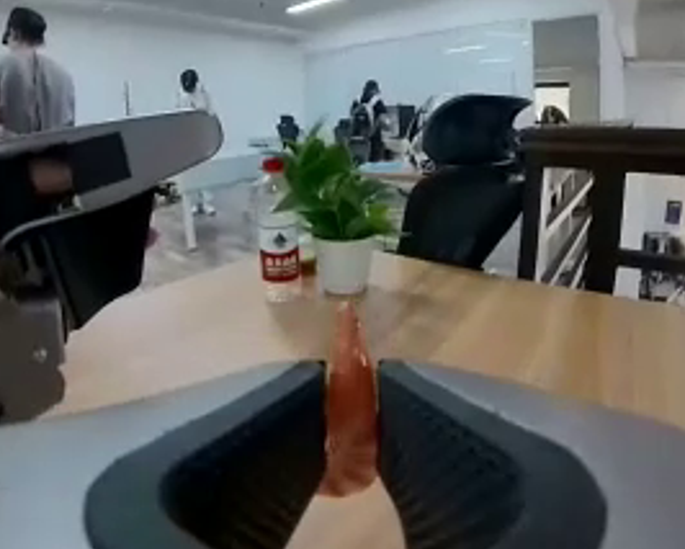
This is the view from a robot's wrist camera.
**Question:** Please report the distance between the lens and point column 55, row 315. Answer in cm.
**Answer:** approx. 14.8 cm

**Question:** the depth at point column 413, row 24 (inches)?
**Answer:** approx. 200.0 in

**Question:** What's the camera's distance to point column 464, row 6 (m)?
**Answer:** approx. 4.563 m

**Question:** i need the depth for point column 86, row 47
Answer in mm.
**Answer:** approx. 4197 mm

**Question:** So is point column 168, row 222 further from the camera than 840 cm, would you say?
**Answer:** no

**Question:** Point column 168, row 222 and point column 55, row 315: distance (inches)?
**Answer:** approx. 173.6 in

